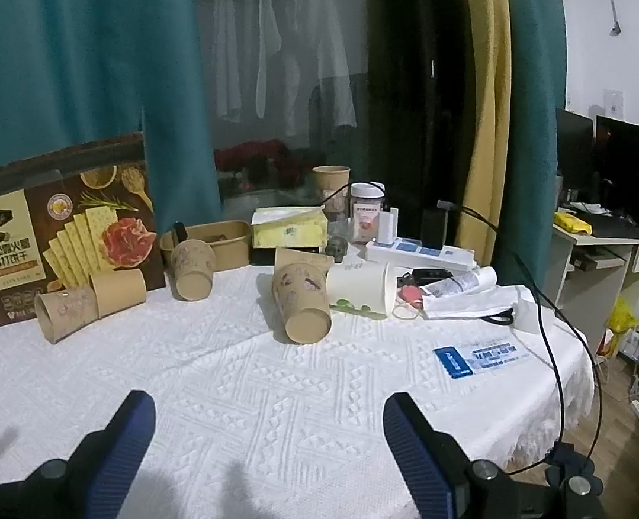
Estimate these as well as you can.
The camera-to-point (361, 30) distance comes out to 120.0 centimeters.
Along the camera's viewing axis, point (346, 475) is 25.9 centimeters out.
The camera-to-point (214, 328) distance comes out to 46.1 centimeters.
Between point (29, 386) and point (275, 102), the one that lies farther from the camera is point (275, 102).
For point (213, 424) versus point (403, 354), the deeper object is point (403, 354).
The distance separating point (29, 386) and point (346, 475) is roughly 38.6 centimeters.
